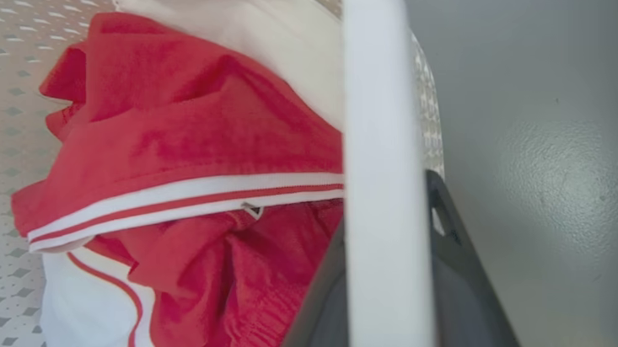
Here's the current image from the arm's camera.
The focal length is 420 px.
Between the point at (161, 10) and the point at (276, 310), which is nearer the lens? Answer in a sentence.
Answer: I'd say the point at (276, 310).
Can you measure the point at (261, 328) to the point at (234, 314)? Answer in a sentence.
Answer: The distance is about 12 mm.
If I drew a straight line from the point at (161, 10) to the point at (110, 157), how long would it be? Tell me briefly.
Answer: Approximately 70 mm.
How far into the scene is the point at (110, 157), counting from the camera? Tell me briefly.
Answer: About 173 mm.
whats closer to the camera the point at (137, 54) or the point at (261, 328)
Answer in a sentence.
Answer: The point at (261, 328) sits closer.
